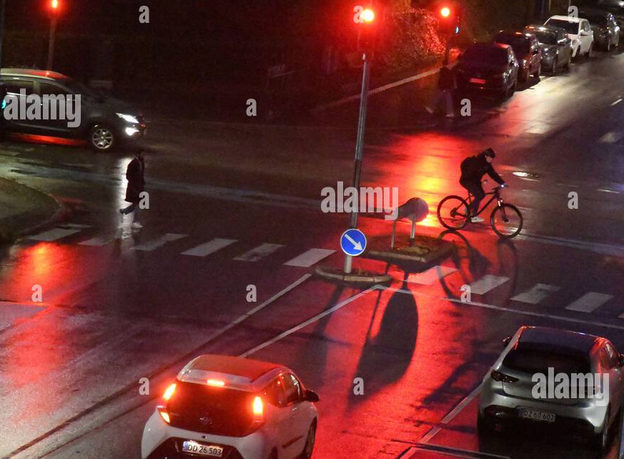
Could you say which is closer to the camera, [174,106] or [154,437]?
[154,437]

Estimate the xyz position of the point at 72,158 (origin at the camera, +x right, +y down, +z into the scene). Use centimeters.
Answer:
(-577, -171, 3425)

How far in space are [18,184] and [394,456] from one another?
16.6 metres

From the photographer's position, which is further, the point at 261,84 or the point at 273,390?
the point at 261,84

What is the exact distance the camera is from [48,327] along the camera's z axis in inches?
798

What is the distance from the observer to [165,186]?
31.3m

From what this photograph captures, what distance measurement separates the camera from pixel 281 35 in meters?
49.0

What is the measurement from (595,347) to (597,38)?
44.7 m

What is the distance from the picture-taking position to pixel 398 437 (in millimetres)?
16607

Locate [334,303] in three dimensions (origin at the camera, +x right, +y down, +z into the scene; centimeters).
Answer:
(36, 121, 2314)

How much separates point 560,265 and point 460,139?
14.1 meters

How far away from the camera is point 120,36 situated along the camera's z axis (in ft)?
151

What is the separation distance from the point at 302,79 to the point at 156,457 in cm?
3441

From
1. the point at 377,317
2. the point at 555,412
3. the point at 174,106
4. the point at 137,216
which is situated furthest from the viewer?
the point at 174,106

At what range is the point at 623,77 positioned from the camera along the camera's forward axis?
5371 cm

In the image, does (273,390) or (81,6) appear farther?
(81,6)

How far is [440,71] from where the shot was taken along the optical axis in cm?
4675

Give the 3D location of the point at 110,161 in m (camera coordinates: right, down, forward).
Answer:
(-4.87, -1.65, 34.35)

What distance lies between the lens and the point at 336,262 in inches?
1019

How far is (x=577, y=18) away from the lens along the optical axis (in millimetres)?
57977

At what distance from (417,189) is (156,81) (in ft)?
51.6

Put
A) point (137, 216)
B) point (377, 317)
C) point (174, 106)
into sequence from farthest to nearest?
point (174, 106)
point (137, 216)
point (377, 317)

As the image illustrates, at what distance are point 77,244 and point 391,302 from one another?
6.06m
